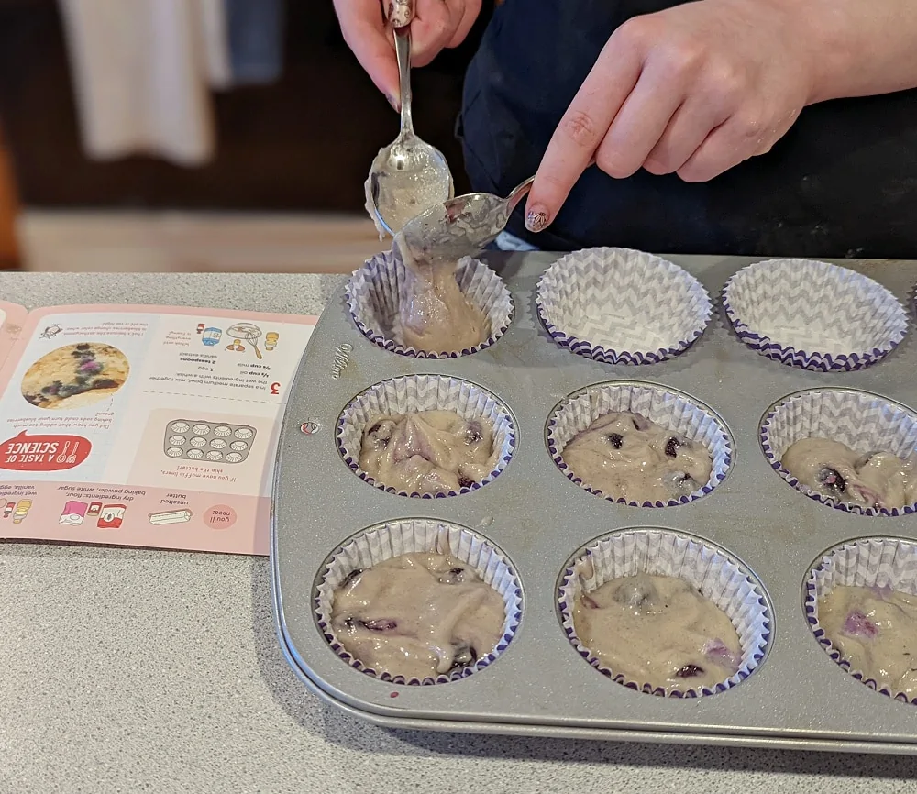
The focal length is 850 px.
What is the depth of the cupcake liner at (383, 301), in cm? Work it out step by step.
Endpoints: (344, 296), (513, 314)
Actual size ≈ 7.8 cm
Size in the image = √((513 - 344)² + (314 - 296)²) = 170 px
Distance from the camera = focal length × actual size / size in the image = 850 × 7.8 / 170 = 39.0 cm
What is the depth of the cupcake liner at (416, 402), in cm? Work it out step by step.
Endpoints: (335, 435), (517, 435)
Actual size ≈ 7.4 cm
Size in the image = 517 - 335 = 182 px
Distance from the camera = focal length × actual size / size in the image = 850 × 7.4 / 182 = 34.6 cm
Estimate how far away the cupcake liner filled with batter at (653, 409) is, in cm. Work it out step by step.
Endpoints: (546, 442), (733, 443)
Actual size ≈ 7.7 cm
Size in the image = √((733 - 546)² + (443 - 442)²) = 187 px
Distance from the camera = focal length × actual size / size in the image = 850 × 7.7 / 187 = 35.0 cm
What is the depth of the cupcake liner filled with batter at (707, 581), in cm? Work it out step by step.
Endpoints: (559, 612), (772, 612)
Actual size ≈ 7.3 cm
Size in the image = 772 - 559 = 213 px
Distance from the camera = focal length × actual size / size in the image = 850 × 7.3 / 213 = 29.1 cm
